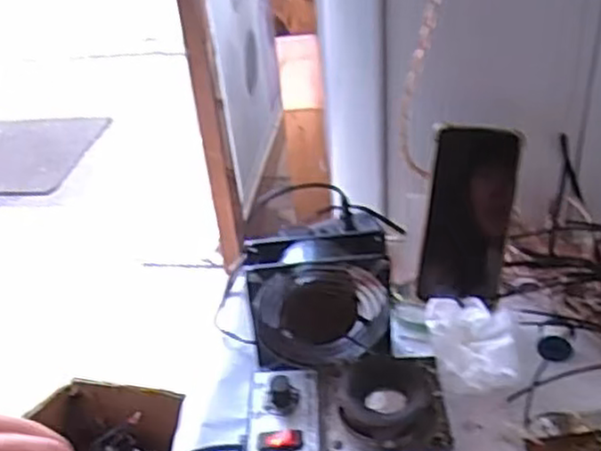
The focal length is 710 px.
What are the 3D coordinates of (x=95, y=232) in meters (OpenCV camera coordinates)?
(-0.485, 0.016, 1.701)

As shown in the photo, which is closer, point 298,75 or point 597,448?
point 597,448

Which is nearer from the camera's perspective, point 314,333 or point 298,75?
point 314,333

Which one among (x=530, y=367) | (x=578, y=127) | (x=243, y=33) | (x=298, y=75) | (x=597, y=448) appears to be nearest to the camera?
(x=597, y=448)

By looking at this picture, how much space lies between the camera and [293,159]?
55.90 inches

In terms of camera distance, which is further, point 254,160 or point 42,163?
point 42,163

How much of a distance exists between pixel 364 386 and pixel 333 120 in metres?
0.423

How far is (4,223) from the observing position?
5.869 feet

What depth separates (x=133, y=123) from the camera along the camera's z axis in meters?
2.176

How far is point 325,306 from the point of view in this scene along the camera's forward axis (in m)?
0.602

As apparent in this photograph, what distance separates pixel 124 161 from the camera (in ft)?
6.306

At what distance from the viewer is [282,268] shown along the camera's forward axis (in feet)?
1.956

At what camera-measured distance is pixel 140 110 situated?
7.340ft

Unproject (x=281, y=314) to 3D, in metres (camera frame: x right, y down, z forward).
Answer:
(-0.016, 0.075, 0.605)

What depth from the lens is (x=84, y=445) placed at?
843 mm

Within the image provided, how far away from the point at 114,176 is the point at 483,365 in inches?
58.85

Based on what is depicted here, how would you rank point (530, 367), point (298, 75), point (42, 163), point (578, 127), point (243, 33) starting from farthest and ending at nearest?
point (42, 163) > point (243, 33) > point (298, 75) > point (578, 127) > point (530, 367)

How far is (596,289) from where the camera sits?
2.024 feet

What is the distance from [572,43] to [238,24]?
991 millimetres

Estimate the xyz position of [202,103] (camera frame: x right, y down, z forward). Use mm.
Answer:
(-181, -225, 1324)

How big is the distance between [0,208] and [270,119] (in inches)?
28.89

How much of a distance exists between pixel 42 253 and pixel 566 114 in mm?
1335

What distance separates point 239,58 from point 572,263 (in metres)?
1.052
